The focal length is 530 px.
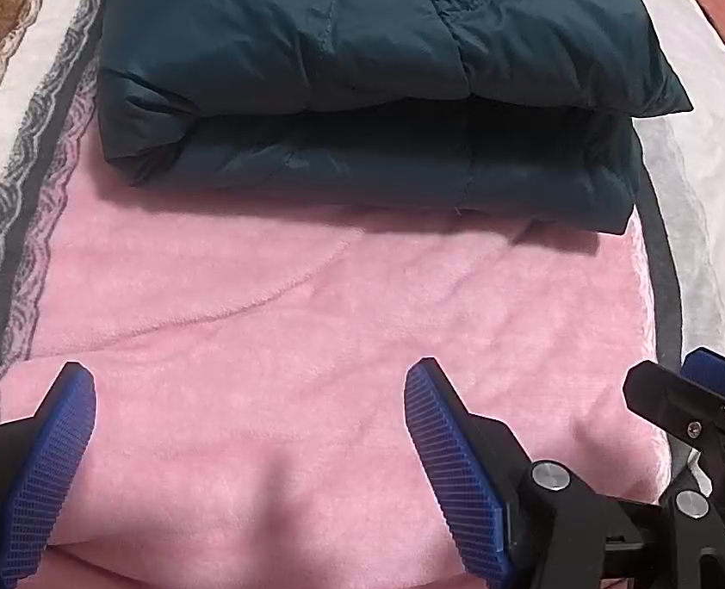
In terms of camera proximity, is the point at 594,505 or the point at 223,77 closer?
the point at 594,505

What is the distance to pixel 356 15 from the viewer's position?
6.36 inches

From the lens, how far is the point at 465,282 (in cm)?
25.8

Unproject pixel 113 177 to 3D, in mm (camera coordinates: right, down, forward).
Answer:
(-110, -51, 217)

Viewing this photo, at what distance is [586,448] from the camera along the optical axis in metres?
0.243

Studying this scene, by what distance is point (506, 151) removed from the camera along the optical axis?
0.238 meters

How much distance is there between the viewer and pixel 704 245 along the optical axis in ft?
1.085

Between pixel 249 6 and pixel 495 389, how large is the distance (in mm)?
187

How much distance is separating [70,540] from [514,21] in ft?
0.833

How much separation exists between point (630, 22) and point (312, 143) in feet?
0.473

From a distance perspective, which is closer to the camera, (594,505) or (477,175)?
(594,505)

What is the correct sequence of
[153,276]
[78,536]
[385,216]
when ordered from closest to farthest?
[78,536] → [153,276] → [385,216]

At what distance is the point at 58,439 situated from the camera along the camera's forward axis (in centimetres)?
8.4

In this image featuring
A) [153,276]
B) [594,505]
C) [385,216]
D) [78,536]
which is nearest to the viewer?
[594,505]

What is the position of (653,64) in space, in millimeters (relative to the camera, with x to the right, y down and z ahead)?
(127, -89, 187)

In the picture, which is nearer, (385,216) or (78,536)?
(78,536)

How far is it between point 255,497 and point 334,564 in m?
0.042

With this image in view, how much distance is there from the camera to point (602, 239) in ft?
1.000

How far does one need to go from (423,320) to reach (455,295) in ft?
0.075

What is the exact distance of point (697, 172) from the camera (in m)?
0.361

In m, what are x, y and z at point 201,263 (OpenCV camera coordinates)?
(-0.067, -0.013, 0.217)

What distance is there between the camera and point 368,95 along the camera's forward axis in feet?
0.613

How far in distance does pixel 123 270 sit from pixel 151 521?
10.2 centimetres
